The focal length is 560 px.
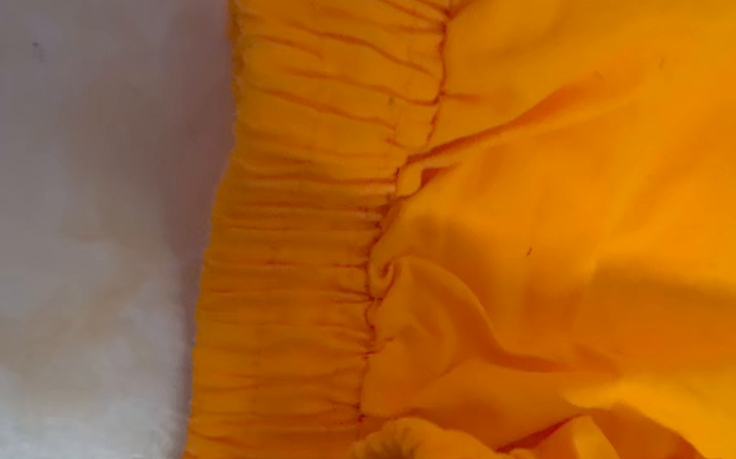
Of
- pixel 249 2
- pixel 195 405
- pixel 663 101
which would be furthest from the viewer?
pixel 663 101

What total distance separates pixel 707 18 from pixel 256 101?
0.12m

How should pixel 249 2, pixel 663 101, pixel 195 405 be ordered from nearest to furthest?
pixel 249 2 < pixel 195 405 < pixel 663 101

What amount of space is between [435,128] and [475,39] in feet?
0.07

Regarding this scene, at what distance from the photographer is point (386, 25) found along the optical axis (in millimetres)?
119

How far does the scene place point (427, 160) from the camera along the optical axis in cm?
13.8

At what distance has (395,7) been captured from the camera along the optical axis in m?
0.12

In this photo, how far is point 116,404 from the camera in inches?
5.39

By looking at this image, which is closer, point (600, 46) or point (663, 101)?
point (600, 46)

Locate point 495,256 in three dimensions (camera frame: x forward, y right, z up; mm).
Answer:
(152, 36, -7)

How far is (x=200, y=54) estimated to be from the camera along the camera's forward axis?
0.442 feet

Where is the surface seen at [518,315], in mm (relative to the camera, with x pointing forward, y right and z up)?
(158, 45, -24)

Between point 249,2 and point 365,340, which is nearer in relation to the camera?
point 249,2

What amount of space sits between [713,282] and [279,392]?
17.8cm

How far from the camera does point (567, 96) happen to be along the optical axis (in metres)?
0.14

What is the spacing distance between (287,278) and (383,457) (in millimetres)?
49

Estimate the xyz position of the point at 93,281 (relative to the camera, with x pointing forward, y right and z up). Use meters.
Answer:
(0.133, -0.056, -0.012)

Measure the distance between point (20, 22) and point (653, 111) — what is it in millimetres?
152

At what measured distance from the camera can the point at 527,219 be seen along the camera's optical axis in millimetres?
155

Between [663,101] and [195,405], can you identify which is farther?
[663,101]

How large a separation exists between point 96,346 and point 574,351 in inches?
5.04

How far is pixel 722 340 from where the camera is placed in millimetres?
205

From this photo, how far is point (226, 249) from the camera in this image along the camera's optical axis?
0.14 meters
